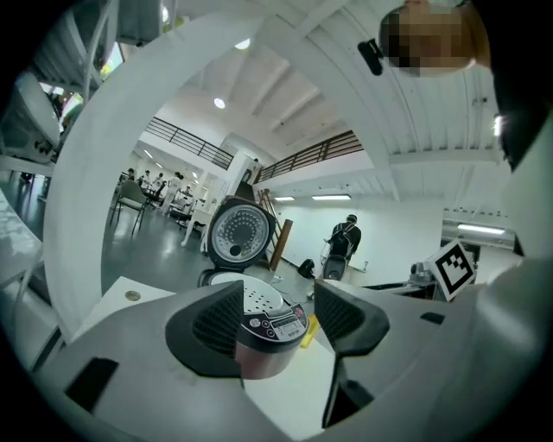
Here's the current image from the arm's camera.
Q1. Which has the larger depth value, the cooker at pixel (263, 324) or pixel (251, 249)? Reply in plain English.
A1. As for the cooker at pixel (263, 324) and pixel (251, 249), the farther away is pixel (251, 249).

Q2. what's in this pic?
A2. A fisheye view past dark gripper jaws shows an open rice cooker on a white surface, with a large white indoor space and people in the background.

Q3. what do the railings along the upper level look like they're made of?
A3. They look like dark-painted metal.

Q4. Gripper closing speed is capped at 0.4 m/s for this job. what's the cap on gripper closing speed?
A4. It's capped at 0.4 m/s.

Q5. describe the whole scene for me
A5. The camera looks out between two dark gripper fingers at a rice cooker with its lid up, sitting on a white surface. Behind it is a big white hall with an upper level, where several people are in the background on the left and someone in dark clothes is standing further back. A person with a pixelated face is at the top right, and a black and white square marker is on the right side.

